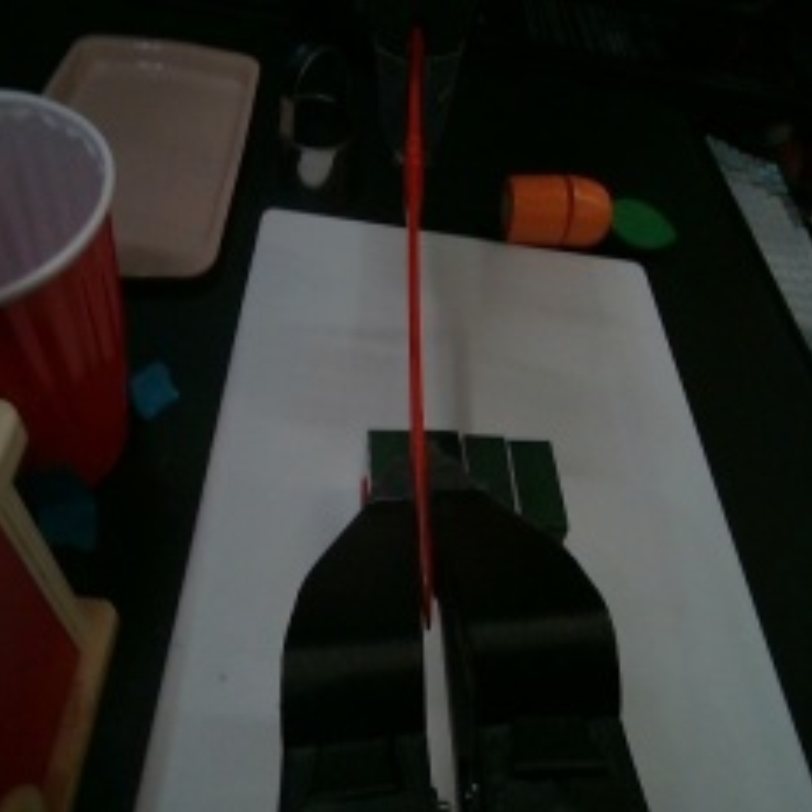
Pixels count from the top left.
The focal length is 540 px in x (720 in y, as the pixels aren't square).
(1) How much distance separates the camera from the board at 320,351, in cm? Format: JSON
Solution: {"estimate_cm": 30.9}
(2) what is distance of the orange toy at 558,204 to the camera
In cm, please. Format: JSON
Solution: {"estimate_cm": 37.4}
